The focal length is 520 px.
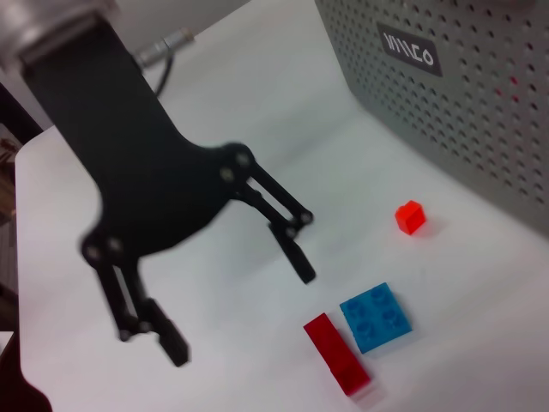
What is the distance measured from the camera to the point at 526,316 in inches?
10.86

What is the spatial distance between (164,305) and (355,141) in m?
0.198

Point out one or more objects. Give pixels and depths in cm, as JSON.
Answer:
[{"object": "bin", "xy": [480, 103], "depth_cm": 26.4}, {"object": "small red block", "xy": [411, 217], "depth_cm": 33.2}]

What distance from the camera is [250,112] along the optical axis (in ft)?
1.695

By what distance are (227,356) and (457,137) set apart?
196 millimetres

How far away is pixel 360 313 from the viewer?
305 millimetres

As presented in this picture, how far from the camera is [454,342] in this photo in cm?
28.2

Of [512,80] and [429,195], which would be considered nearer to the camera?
[512,80]

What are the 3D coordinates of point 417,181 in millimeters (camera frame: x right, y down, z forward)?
(97, -19, 368)

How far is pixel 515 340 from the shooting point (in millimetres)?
270

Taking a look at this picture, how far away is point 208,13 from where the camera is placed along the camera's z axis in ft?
2.618

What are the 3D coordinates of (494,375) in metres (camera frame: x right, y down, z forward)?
(0.107, 0.083, 0.263)

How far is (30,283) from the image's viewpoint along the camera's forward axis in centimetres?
47.4

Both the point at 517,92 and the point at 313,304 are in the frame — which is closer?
the point at 517,92

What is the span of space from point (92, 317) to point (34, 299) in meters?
0.080

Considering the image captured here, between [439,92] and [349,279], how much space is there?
127 mm

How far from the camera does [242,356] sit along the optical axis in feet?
1.081
